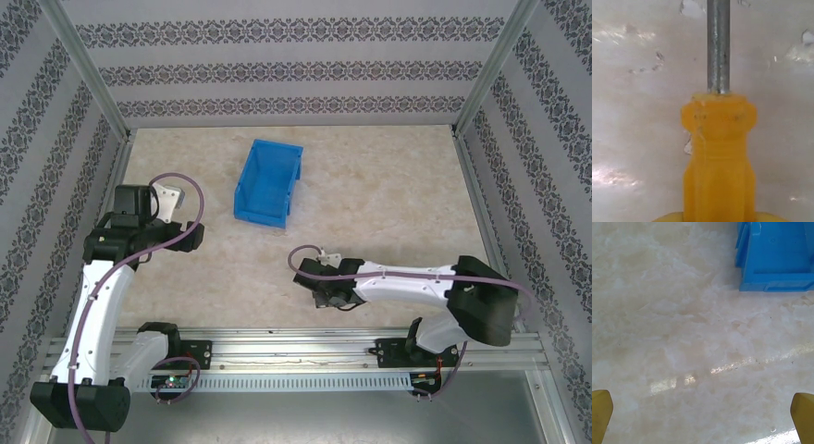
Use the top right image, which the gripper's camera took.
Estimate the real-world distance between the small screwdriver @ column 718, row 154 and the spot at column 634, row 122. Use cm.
Around 4.3 centimeters
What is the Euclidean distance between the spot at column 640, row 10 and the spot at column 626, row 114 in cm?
Around 3.3 centimeters
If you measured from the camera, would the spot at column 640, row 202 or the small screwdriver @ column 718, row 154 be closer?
The small screwdriver @ column 718, row 154
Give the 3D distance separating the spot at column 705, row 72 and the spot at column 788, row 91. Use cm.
Around 2.7 centimeters
